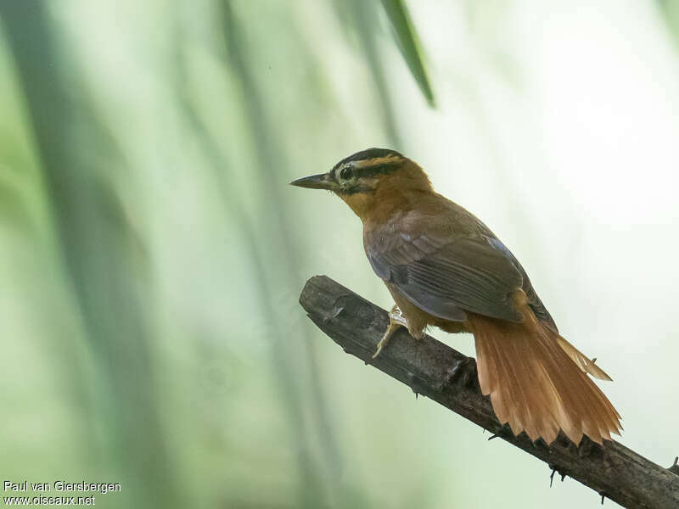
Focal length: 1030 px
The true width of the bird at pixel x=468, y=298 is six centimetres.
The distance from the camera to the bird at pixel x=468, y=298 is thirty-three centimetres.
